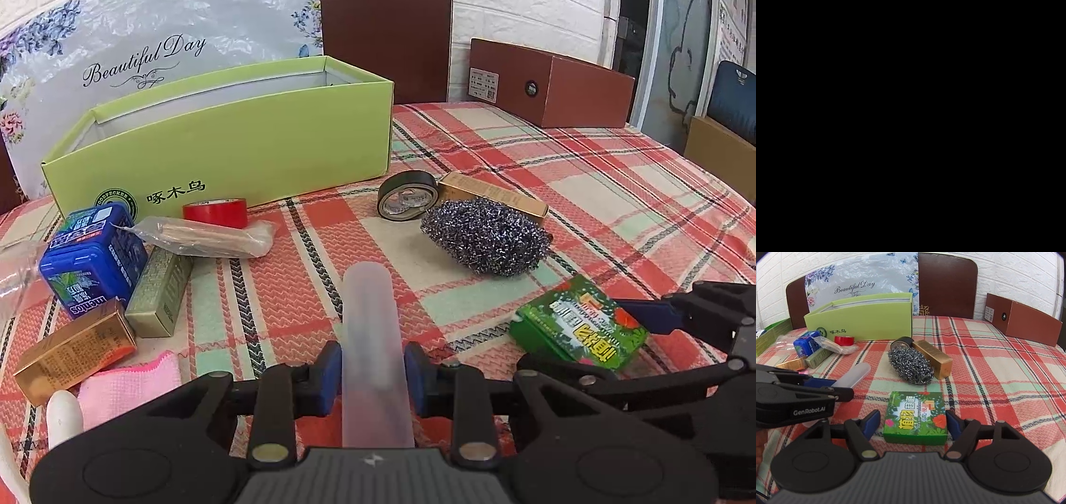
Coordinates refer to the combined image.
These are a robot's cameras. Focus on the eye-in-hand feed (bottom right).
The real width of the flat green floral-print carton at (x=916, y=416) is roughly 0.054 metres.
